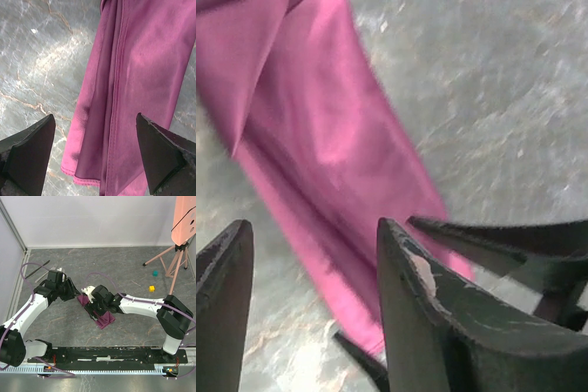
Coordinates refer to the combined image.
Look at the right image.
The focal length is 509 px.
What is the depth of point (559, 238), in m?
0.204
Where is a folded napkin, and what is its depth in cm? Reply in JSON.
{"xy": [306, 106], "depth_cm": 25.4}
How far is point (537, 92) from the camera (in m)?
0.368
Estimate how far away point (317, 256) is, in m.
0.305
